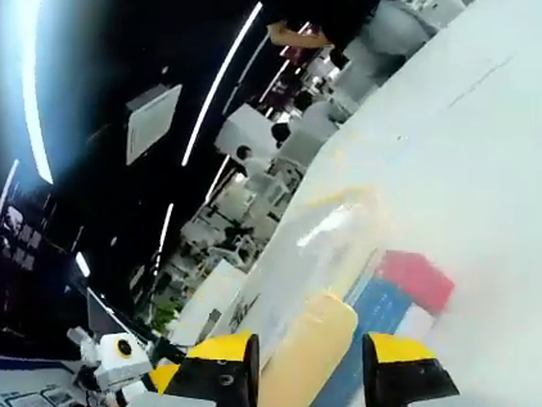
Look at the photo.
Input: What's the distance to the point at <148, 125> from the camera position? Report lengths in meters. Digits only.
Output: 3.3
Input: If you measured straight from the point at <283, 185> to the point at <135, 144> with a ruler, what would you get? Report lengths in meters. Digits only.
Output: 2.1
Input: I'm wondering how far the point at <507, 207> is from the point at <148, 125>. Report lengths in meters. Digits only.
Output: 3.8
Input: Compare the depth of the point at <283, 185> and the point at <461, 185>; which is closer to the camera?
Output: point at <461, 185>
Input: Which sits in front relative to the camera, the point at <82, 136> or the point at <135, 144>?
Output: point at <82, 136>
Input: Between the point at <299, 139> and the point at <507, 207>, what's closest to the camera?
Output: point at <507, 207>
